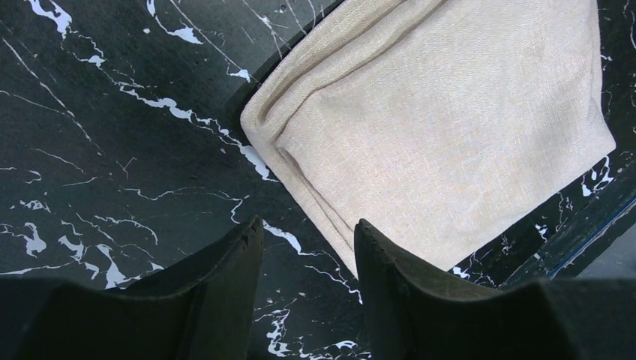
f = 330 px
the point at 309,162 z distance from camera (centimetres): 21
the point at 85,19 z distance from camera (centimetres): 15
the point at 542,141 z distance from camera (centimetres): 28
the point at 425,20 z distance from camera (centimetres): 20
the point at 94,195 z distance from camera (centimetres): 18
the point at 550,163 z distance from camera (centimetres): 28
